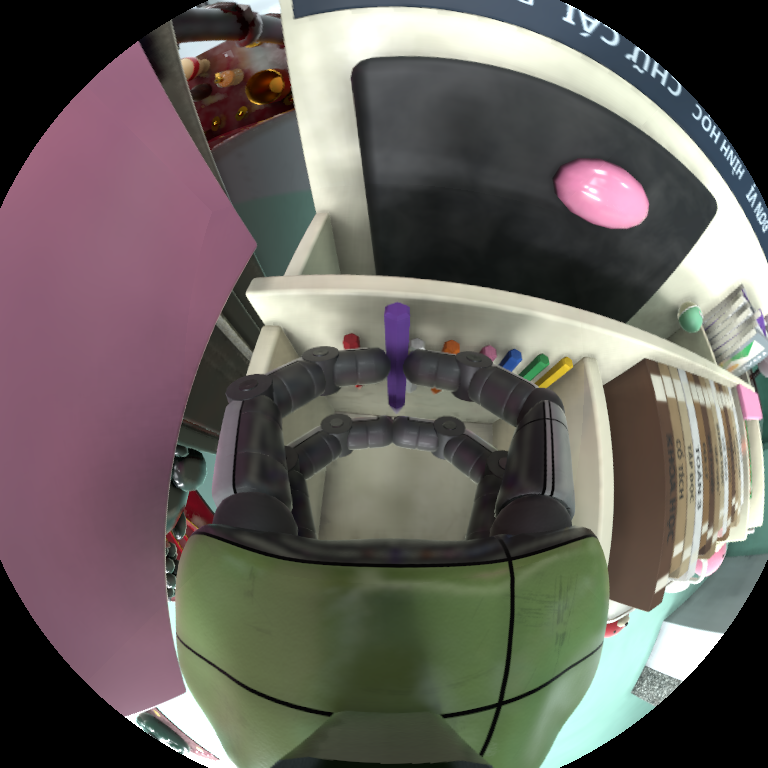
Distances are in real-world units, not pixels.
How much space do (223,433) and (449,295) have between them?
114 mm

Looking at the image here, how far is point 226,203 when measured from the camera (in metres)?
0.078

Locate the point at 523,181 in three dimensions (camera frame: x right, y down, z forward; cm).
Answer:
(10.1, -14.7, 12.3)

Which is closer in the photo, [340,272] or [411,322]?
[411,322]

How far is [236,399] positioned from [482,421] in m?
0.306

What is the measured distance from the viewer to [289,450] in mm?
103

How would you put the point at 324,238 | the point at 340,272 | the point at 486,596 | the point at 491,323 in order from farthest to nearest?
the point at 340,272
the point at 324,238
the point at 491,323
the point at 486,596

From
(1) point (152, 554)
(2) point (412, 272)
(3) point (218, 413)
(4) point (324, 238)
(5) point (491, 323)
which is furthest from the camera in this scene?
(2) point (412, 272)

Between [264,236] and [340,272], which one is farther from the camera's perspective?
[340,272]

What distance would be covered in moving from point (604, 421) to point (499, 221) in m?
0.170

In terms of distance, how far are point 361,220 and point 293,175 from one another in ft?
0.486

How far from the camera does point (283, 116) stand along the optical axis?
6.33 inches

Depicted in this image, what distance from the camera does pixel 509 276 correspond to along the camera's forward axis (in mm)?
216

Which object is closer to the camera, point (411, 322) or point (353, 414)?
point (411, 322)

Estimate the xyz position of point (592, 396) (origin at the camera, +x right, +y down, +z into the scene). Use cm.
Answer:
(14.1, 0.8, 13.1)

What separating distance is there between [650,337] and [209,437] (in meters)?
0.387

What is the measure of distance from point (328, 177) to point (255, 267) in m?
0.108

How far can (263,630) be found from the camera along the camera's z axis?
0.018 m

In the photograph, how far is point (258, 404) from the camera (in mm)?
70

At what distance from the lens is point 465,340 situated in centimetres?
15.1

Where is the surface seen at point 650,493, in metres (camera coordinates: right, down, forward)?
(0.198, 0.081, 0.100)

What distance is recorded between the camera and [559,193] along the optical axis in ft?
0.375

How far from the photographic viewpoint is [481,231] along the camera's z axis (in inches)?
6.92
